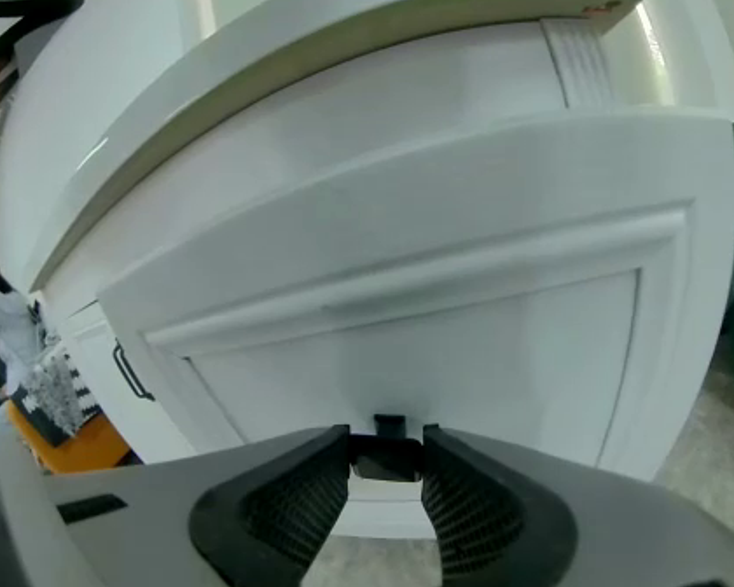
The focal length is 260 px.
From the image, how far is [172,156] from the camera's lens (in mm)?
201

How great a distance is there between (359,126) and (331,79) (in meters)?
0.04

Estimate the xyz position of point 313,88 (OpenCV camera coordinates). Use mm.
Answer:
(-40, -146, 159)

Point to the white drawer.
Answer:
[402,294]

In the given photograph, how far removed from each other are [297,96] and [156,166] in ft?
0.53

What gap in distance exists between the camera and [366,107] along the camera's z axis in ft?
0.53

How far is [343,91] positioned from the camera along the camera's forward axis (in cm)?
15.8

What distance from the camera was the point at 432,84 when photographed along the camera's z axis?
145 millimetres

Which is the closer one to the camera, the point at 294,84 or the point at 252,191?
the point at 294,84

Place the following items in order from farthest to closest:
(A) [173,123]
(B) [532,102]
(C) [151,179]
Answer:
(C) [151,179], (A) [173,123], (B) [532,102]

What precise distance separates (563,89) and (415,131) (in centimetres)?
11.1

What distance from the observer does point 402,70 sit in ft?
0.48

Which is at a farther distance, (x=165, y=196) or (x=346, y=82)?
(x=165, y=196)

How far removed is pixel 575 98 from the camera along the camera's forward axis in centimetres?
12.5

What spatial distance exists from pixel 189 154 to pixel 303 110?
0.12 meters

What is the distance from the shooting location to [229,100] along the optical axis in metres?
0.16

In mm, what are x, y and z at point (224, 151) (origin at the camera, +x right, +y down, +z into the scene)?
(-119, -117, 190)

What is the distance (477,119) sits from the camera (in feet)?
0.49
